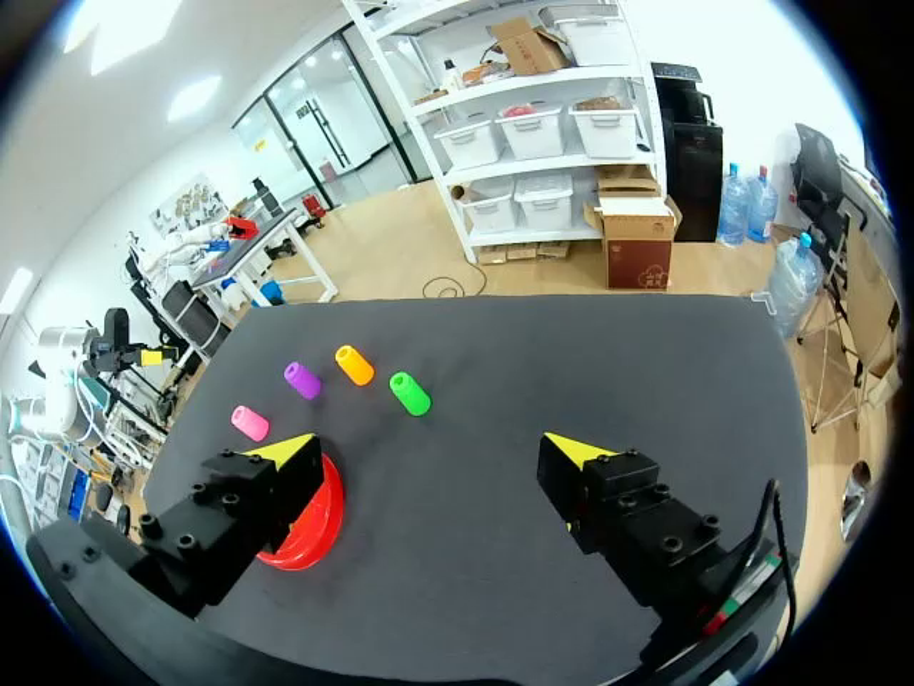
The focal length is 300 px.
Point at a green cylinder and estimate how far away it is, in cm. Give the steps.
Pixel: (404, 386)
Opposite edges: (393, 374), (426, 412)
Size in the image = √((426 - 393)² + (412 - 374)²) = 50 px
Actual size ≈ 5.8 cm
Distance from the camera = focal length · actual size / size in the image = 300 · 5.8 / 50 = 34.8 cm
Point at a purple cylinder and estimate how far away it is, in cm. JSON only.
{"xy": [300, 378], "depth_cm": 40.2}
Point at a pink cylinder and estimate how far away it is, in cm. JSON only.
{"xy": [249, 422], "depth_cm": 38.6}
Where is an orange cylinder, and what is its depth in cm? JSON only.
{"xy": [350, 360], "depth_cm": 39.2}
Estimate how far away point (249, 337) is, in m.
0.678
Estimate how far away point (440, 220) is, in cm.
246.9
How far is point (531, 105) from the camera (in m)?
1.223
